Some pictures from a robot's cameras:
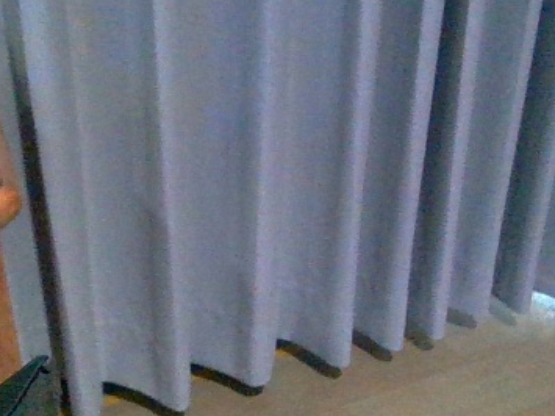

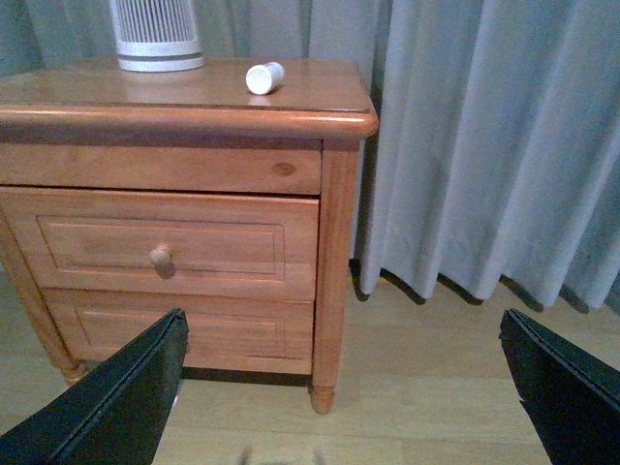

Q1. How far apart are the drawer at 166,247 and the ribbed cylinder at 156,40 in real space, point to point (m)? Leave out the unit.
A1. 0.311

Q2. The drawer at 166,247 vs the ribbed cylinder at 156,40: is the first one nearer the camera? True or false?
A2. true

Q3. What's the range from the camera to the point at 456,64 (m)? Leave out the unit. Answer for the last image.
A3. 0.674

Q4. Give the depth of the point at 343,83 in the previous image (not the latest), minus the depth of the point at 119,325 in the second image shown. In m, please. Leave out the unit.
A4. 0.306

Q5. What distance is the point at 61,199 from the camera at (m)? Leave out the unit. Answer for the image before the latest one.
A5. 0.753

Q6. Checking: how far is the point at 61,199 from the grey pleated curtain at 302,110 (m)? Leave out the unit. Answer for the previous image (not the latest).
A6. 0.345

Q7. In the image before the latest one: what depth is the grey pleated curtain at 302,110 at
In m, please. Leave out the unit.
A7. 0.875

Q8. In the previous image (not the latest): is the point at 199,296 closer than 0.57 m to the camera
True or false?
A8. false

